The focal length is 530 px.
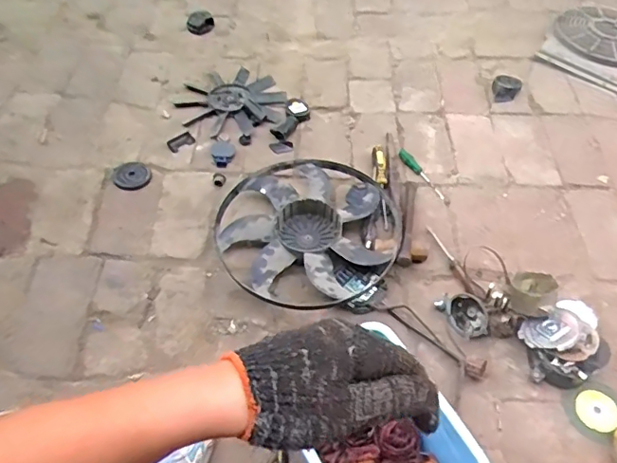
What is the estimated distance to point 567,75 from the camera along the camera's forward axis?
143.4 centimetres

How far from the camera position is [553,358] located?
892 mm

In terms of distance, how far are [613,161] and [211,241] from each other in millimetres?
939

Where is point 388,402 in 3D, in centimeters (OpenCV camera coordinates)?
(4.6, 9.9, 30.8)

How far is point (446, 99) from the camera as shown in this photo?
1.360 meters

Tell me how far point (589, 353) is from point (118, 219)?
2.865ft

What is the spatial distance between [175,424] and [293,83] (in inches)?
46.40

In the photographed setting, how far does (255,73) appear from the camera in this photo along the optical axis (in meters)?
1.391

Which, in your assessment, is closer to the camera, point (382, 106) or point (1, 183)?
point (1, 183)

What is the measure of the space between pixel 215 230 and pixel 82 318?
0.955ft

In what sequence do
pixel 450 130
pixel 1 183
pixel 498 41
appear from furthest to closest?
pixel 498 41
pixel 450 130
pixel 1 183

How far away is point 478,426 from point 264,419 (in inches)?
26.32

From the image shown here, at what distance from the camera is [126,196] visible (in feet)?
3.719

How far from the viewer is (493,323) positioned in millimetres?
954

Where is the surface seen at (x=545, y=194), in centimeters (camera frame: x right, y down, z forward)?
(52.0, -8.0, 117.1)

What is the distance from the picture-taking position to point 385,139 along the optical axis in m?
1.257

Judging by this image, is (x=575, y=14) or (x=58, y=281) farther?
(x=575, y=14)

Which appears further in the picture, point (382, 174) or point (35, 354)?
point (382, 174)

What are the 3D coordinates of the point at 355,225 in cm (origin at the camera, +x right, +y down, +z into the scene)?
(9.6, -1.3, 108.7)

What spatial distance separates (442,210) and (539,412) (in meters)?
0.442

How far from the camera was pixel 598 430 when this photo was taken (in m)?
0.862

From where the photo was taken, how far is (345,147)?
48.64 inches

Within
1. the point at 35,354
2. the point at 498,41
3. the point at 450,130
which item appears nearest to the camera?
the point at 35,354
